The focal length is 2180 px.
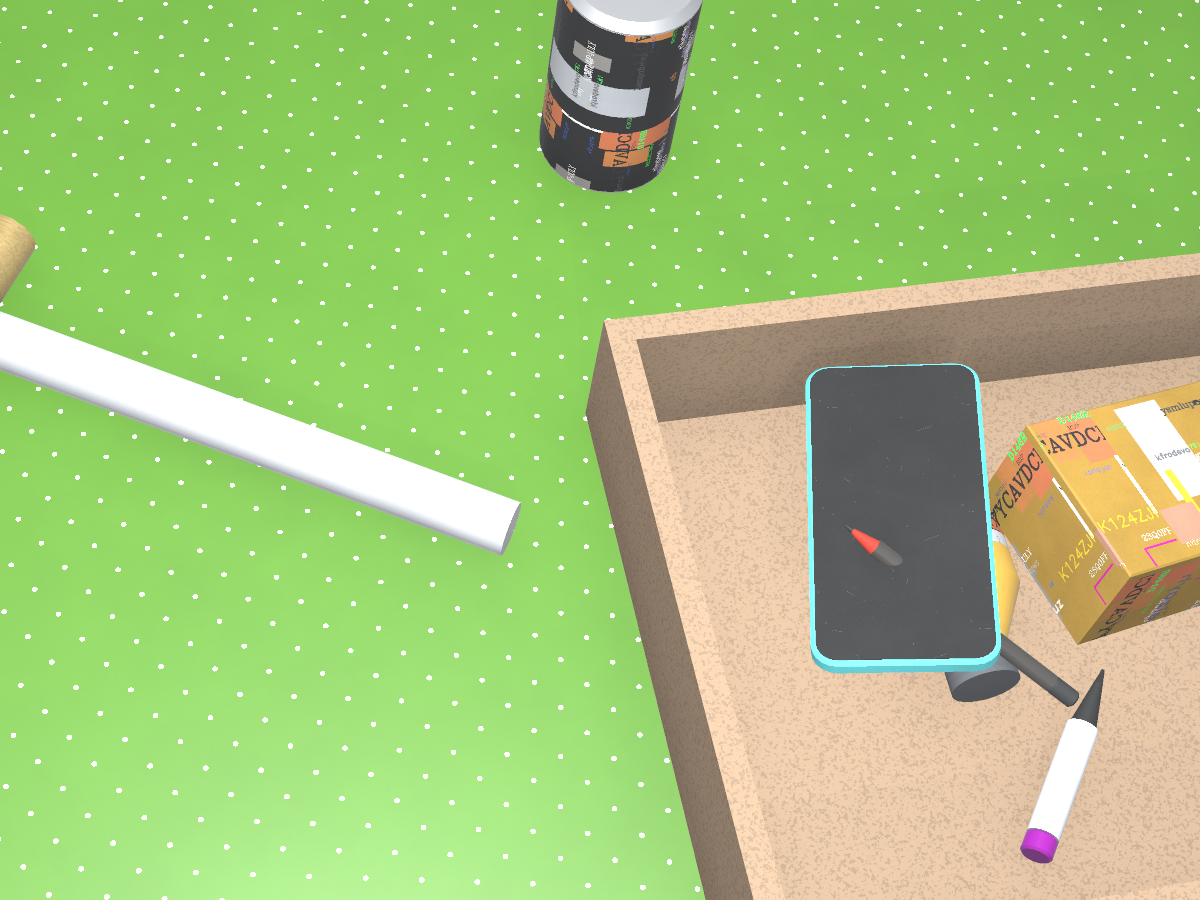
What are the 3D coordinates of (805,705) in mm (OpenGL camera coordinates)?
(89, -110, -939)

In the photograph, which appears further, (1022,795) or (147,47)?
(147,47)

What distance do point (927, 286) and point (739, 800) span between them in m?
0.268

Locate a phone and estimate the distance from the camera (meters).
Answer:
(909, 499), 0.915 meters

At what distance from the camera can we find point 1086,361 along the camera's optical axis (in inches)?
41.07

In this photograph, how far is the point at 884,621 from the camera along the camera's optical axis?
2.883ft

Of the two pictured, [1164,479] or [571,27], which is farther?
[571,27]

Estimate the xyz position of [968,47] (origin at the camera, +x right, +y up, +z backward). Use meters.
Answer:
(0.196, 0.214, -1.157)

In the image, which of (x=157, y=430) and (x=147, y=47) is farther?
(x=147, y=47)

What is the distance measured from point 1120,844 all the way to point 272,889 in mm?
355

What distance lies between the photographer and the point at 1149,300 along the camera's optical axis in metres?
1.006

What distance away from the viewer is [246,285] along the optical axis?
1024 millimetres

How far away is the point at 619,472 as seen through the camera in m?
0.952

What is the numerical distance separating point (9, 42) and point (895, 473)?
1.633 ft

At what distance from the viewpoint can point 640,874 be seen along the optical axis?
2.930 feet

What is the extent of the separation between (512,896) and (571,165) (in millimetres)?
368

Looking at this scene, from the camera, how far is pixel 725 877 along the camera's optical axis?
0.852 metres

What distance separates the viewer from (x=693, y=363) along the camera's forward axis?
3.178 feet
